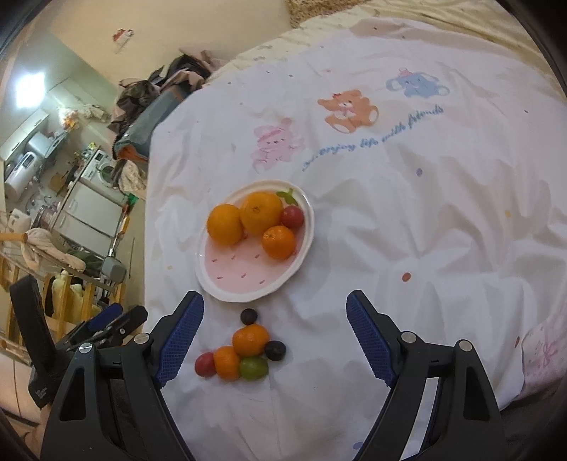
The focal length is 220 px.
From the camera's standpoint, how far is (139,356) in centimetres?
6.0

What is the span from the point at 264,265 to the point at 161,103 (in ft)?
2.515

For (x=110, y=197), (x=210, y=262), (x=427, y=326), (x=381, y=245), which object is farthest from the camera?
(x=110, y=197)

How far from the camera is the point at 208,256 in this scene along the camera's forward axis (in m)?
0.344

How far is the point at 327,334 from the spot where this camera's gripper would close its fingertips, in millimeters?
107

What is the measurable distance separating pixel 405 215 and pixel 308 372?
0.666 feet

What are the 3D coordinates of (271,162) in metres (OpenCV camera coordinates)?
(-0.007, -0.135, 0.388)

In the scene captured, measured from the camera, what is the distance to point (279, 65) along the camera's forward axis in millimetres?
603

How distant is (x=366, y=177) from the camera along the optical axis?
0.859 ft

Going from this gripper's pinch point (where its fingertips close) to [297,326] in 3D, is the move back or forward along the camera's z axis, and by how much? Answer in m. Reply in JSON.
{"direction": "forward", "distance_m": 0.099}

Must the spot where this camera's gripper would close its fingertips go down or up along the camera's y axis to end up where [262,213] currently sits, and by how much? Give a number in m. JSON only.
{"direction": "up", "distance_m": 0.066}

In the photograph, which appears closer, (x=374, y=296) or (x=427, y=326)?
(x=427, y=326)

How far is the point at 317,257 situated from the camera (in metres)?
0.260

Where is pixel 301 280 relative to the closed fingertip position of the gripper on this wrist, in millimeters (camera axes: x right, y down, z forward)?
(30, 16, 129)

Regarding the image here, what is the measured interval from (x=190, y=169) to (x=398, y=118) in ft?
1.524

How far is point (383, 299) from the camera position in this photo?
0.627 ft

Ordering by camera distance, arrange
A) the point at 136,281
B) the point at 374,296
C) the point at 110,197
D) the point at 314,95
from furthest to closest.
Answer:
the point at 110,197
the point at 136,281
the point at 314,95
the point at 374,296

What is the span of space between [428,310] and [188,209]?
0.445 metres

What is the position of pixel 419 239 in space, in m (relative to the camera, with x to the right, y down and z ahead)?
(0.160, 0.003, 0.204)

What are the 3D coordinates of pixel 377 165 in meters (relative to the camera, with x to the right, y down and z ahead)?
(0.141, -0.098, 0.268)

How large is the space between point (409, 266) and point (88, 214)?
2835 mm

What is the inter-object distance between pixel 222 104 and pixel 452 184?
0.666 m

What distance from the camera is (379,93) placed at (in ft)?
1.040

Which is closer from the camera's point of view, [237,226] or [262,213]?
[262,213]

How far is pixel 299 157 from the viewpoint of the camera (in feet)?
1.165

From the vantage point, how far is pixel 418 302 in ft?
0.546
